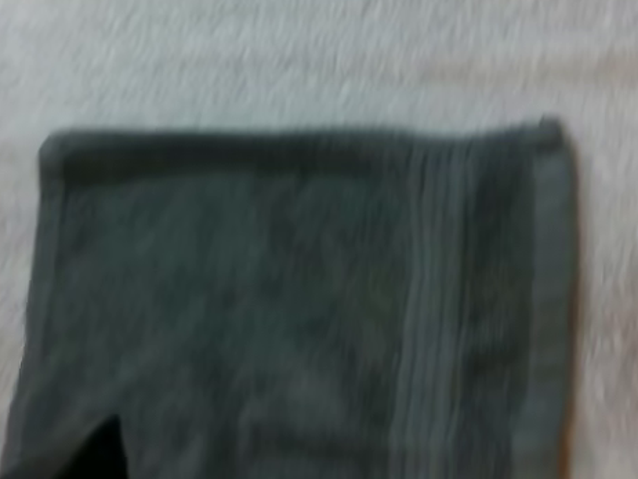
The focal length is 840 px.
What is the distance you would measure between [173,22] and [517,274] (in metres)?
0.254

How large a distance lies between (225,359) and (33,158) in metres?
0.199

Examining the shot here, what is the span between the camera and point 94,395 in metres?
0.430

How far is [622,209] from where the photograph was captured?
1.163 ft

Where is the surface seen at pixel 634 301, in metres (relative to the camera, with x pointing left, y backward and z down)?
(-0.129, -0.341, 0.025)

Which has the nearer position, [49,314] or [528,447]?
[528,447]

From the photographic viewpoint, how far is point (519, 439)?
341 mm

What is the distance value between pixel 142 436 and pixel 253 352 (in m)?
0.076

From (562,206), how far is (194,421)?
19.7cm

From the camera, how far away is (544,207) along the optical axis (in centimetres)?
36.8

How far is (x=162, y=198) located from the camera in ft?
1.474

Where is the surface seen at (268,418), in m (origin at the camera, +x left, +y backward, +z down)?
(0.022, -0.368, 0.079)

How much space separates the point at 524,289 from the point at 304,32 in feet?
0.611

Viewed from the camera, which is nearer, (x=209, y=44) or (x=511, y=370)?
(x=511, y=370)

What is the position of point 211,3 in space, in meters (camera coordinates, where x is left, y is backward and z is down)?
(0.060, -0.482, -0.132)

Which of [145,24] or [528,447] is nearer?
[528,447]

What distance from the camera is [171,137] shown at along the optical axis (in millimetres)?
463

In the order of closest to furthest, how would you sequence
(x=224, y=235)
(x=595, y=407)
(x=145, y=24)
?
1. (x=595, y=407)
2. (x=224, y=235)
3. (x=145, y=24)

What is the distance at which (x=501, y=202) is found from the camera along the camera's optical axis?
375mm

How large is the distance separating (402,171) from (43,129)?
9.20 inches

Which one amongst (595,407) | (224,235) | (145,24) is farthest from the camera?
(145,24)

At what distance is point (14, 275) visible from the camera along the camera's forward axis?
486 millimetres

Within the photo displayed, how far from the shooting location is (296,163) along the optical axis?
16.67 inches
